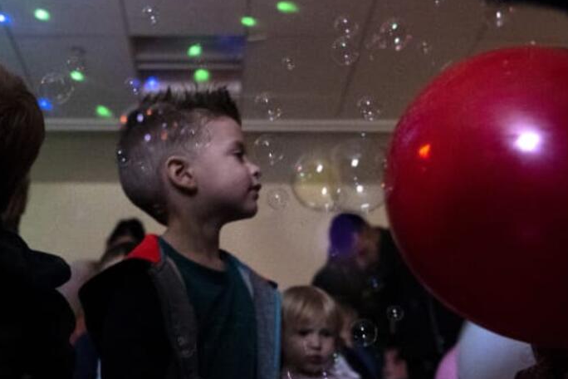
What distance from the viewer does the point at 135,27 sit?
12.1 feet

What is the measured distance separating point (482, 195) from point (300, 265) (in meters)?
4.00

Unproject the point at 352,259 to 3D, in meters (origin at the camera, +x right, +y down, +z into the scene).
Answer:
(0.23, 0.24, 2.84)

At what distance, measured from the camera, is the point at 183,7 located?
353 cm

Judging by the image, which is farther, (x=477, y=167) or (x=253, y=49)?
(x=253, y=49)

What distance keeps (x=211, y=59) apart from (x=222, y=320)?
2.80 meters

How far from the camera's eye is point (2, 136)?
1.04 meters

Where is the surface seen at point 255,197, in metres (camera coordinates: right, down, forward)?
(-0.05, 0.01, 1.45)

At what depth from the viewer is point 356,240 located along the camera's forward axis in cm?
293

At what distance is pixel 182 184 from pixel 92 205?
3427 mm

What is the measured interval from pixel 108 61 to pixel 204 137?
8.53 feet

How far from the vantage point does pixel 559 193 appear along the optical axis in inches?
27.6

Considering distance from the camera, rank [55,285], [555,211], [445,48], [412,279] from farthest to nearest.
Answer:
[445,48], [412,279], [55,285], [555,211]

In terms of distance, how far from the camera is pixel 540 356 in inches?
42.2

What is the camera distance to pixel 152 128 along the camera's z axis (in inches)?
62.1

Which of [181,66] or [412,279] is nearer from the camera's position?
[412,279]

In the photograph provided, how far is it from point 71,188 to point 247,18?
174 centimetres

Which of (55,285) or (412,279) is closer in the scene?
(55,285)

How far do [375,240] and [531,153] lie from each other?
7.69 feet

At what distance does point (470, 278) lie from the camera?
2.44ft

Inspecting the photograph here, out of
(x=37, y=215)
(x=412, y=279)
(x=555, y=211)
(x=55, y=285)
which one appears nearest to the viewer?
(x=555, y=211)

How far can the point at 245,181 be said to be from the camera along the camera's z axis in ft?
4.76

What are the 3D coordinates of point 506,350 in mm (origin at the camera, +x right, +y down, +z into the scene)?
(412, 299, 1586)
